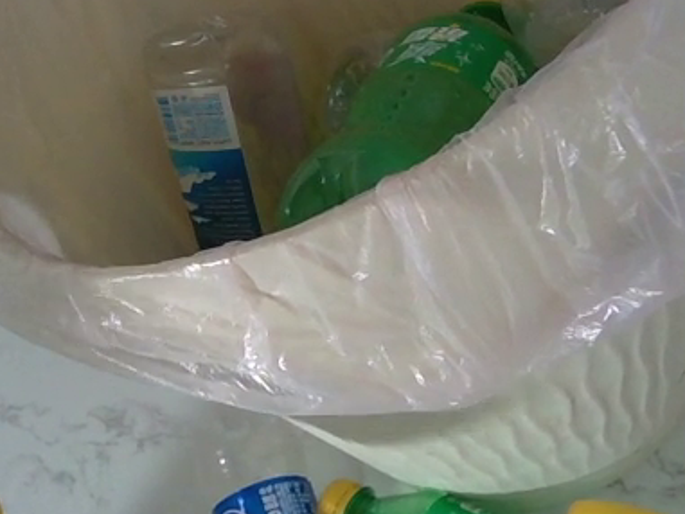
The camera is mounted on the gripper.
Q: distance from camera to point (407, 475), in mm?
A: Roughly 323 millimetres
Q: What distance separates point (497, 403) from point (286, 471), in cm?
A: Roughly 25.0 centimetres
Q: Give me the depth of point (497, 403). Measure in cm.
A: Roughly 22.0 centimetres
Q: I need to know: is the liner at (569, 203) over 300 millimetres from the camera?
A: No
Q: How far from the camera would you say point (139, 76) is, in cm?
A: Roughly 32.1 centimetres
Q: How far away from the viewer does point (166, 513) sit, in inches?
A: Roughly 18.0 inches
